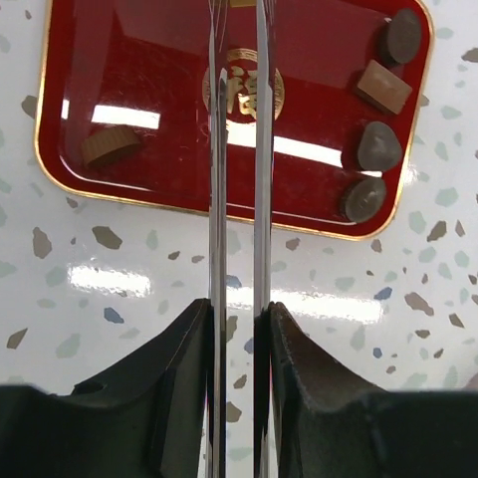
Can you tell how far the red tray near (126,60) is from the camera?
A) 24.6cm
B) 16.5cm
A)
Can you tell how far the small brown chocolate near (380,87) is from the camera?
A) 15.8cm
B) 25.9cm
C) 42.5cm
B)
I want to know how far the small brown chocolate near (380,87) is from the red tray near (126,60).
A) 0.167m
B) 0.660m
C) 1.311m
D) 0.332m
A)
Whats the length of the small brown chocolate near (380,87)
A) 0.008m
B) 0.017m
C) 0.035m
C)
